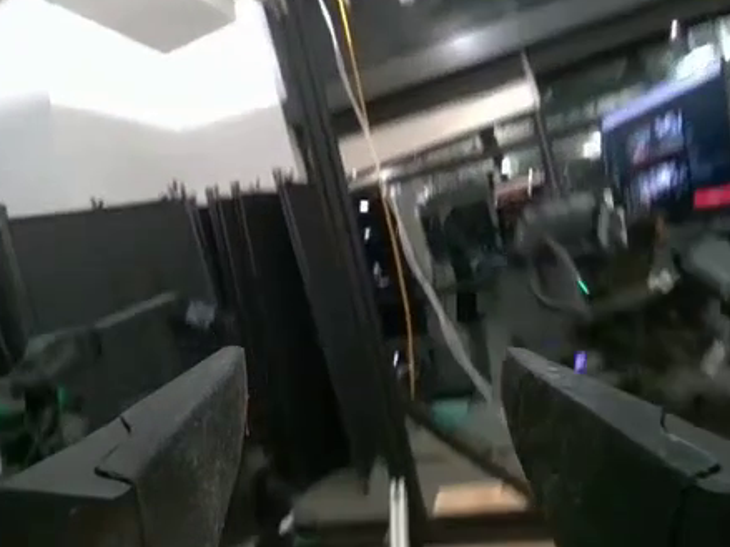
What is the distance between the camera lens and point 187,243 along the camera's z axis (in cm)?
257.5

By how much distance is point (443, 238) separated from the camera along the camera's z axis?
144.89 inches

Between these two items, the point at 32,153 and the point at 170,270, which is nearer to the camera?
the point at 170,270

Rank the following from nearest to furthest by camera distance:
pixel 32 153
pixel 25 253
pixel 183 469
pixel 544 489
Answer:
pixel 183 469
pixel 544 489
pixel 25 253
pixel 32 153

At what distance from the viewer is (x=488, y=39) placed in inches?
129.01

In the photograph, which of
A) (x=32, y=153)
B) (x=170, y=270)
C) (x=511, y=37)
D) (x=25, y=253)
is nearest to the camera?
(x=25, y=253)

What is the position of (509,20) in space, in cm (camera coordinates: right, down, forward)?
(85.7, -150.9, 324.2)

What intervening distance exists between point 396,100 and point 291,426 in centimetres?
213.4

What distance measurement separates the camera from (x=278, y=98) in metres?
3.292

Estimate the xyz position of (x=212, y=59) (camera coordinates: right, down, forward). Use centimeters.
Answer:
(-97.4, -136.2, 333.2)

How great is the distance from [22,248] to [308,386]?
1612 mm

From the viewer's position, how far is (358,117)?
342.5cm

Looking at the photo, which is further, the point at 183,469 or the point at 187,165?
the point at 187,165

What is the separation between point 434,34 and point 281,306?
1921mm

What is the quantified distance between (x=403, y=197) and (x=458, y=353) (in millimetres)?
1111

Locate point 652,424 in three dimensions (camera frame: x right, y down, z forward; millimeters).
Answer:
(38, 20, 73)

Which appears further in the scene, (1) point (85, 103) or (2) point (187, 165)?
(2) point (187, 165)

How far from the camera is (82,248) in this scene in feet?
7.192

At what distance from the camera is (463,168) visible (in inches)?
141.18

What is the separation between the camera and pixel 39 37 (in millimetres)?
2759

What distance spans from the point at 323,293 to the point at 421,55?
1.634 meters

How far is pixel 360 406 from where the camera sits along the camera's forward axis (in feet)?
9.768

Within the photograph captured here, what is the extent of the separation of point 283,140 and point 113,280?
4.826 feet
